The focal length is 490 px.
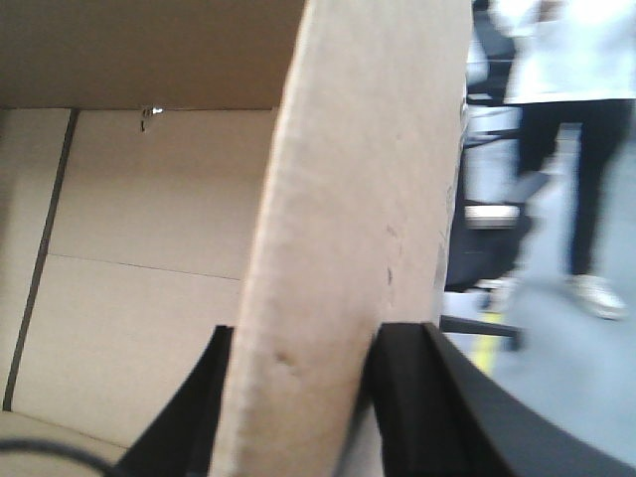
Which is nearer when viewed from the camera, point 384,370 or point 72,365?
point 384,370

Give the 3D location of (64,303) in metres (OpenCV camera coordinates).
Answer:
(-0.202, 0.066, 0.399)

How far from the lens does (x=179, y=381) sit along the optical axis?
351 mm

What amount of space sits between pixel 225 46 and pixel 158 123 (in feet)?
0.439

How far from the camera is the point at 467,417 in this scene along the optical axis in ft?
0.241

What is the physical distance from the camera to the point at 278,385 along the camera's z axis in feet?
0.236

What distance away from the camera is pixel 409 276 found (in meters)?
0.162

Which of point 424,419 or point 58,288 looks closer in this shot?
point 424,419

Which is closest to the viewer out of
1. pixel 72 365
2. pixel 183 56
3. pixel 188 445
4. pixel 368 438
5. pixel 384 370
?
pixel 188 445

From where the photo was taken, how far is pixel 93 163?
1.366 feet

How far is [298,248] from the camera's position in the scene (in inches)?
3.01

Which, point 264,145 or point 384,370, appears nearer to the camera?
point 384,370

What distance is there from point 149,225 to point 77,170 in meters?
0.094

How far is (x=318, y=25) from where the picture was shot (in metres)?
0.082

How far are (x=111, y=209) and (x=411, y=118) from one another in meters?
0.325

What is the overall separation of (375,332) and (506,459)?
0.165ft

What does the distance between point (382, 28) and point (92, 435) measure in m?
0.371

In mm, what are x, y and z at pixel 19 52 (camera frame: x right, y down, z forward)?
(-197, -112, 333)

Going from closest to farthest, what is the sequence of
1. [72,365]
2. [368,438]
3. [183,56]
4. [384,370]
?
[384,370]
[368,438]
[183,56]
[72,365]

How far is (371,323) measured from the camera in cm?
10.9

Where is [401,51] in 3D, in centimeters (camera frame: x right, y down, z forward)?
(2.1, -4.1, 12.2)

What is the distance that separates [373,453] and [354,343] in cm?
4.5

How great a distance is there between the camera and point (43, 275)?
413 mm
